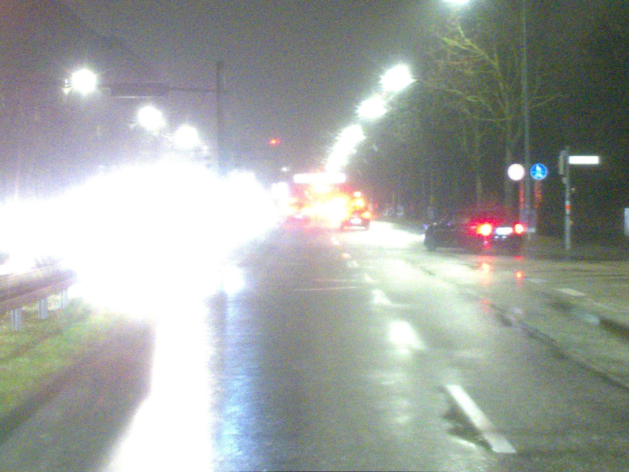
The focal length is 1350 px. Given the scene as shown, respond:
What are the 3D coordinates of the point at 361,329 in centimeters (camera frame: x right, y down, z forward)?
(56, 112, 1628)

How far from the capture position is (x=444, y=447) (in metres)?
8.62

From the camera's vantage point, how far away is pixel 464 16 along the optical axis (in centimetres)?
5863

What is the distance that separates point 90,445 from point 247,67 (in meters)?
33.9

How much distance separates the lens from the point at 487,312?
1927 centimetres

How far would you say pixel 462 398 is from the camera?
10906 millimetres

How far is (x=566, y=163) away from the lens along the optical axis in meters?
52.4

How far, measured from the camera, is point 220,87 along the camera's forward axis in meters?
45.6

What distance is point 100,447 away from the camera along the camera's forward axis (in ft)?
28.8

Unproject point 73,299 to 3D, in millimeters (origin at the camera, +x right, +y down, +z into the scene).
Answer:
(-2914, 758, 16340)

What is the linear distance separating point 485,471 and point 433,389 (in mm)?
3593

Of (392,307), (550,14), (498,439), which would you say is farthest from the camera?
(550,14)

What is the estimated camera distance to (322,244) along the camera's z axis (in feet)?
139

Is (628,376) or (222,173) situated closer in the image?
(628,376)

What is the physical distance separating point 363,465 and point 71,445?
204cm

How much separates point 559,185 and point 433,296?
102ft

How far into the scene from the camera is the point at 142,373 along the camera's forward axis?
12.4 metres

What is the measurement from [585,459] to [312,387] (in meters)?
3.61

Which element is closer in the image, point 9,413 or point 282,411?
point 9,413

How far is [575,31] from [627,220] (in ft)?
29.9

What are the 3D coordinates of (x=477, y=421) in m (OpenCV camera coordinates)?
(1.22, 1.37, 10.02)

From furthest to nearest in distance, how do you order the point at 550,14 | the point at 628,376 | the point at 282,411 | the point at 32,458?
the point at 550,14, the point at 628,376, the point at 282,411, the point at 32,458
